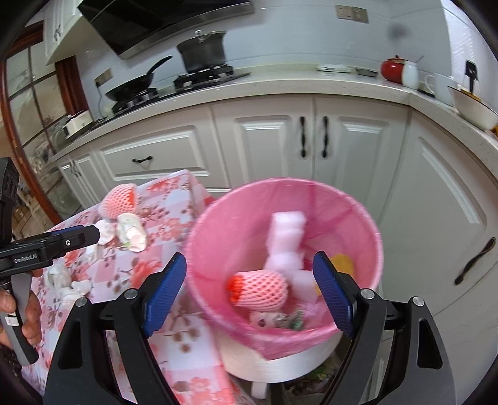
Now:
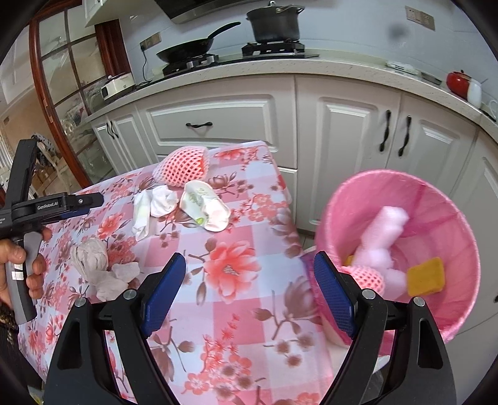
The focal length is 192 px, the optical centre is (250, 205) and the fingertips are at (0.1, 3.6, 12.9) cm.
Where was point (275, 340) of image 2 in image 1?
[172, 331]
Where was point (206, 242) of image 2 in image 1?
[132, 260]
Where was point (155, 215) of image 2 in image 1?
[101, 243]
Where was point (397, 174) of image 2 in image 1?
[281, 180]
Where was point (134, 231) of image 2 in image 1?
[87, 257]
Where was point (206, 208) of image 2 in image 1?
[127, 234]
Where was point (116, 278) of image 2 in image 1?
[75, 292]
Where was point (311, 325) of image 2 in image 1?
[198, 319]
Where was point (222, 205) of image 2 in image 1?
[139, 230]
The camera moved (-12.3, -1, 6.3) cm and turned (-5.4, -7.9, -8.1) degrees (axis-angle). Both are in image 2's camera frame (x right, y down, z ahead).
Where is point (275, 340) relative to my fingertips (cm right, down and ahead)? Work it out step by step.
Same point in image 1: (172, 331)
Lens distortion: too large to triangulate
Depth by eye ≈ 16.7 cm
Right of the camera ≈ 2.7 cm
Down from the camera ≈ 14.3 cm
From the fingertips = (right, down, depth) − fingertips = (2.7, 14.3, 16.7) − (0.1, 3.6, 12.9) = (2.6, 10.7, 3.8) cm
Between the fingers? no
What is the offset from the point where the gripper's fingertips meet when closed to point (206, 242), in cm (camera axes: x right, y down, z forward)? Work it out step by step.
Same point in image 1: (132, 260)
Lens distortion: too large to triangulate
Depth by eye ≈ 27.1 cm
Right of the camera ≈ -6.4 cm
Down from the camera ≈ 5.3 cm
From the fingertips = (right, down, depth) − fingertips = (-6.4, 5.3, 27.1) − (0.1, 3.6, 12.9) = (-6.5, 1.7, 14.2) cm
Between the fingers? no
